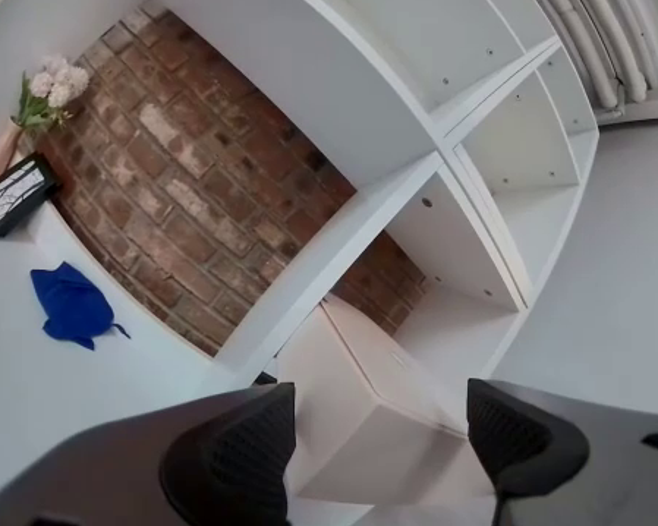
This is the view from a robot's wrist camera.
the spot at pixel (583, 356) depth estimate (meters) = 0.271
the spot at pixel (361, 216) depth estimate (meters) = 0.217
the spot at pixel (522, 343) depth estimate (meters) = 0.436
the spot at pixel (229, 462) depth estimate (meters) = 0.046
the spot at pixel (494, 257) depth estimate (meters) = 0.219
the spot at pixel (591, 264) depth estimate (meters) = 0.367
